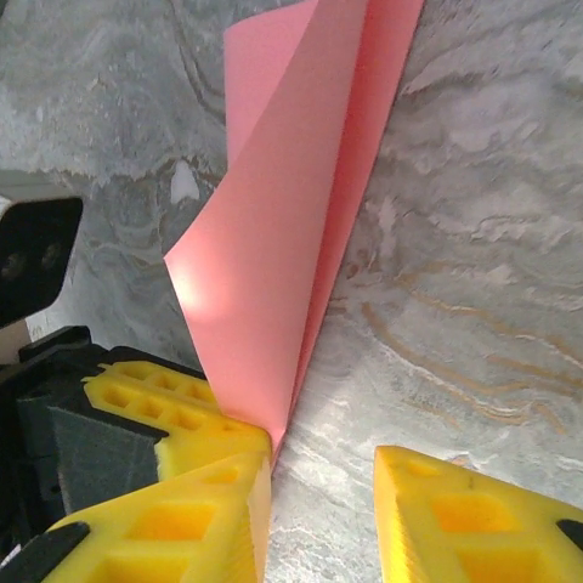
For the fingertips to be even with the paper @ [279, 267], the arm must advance 0.052 m.
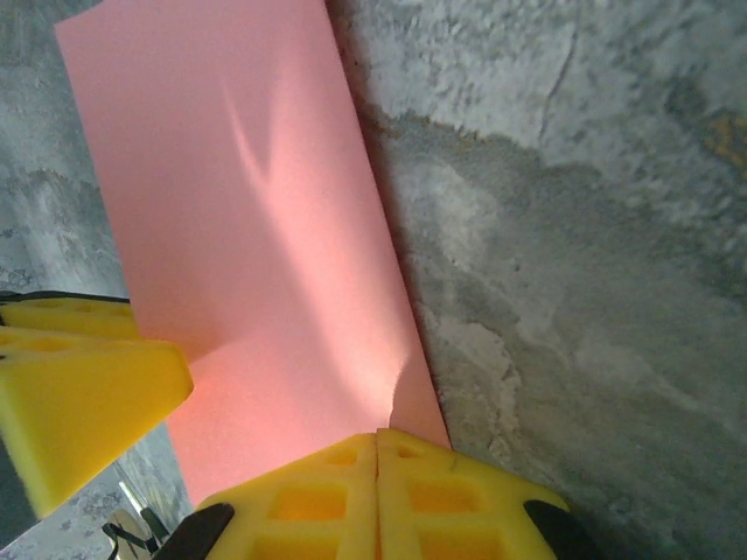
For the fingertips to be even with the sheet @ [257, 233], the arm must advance 0.022 m.
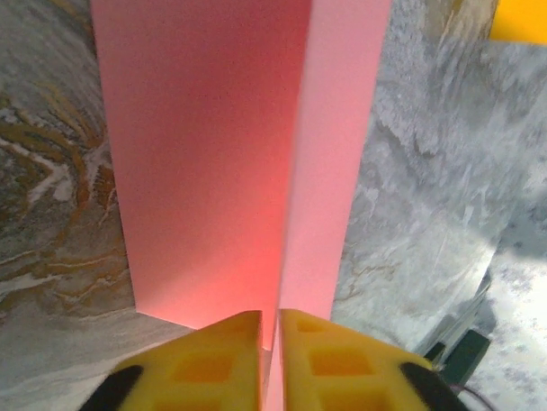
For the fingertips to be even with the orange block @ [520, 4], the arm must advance 0.140 m.
